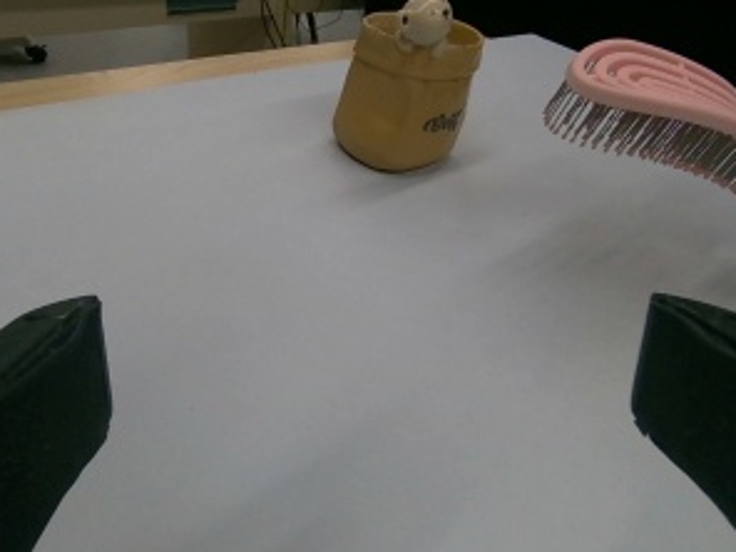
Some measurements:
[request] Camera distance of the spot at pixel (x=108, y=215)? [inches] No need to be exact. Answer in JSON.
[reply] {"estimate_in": 10}
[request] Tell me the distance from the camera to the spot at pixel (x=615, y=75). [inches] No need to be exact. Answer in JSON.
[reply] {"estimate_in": 10}
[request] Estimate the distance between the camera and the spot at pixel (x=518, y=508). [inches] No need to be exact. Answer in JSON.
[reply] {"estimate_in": 7}
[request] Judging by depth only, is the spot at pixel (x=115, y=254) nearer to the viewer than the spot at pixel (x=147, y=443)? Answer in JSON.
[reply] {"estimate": false}
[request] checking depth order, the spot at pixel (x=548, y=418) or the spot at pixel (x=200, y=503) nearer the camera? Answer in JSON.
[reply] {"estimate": "spot at pixel (x=200, y=503)"}
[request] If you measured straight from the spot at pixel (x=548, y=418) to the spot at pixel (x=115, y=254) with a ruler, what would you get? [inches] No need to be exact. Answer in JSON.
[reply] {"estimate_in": 8}
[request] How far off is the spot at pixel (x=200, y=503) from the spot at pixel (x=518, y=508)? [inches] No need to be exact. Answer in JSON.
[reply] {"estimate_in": 4}
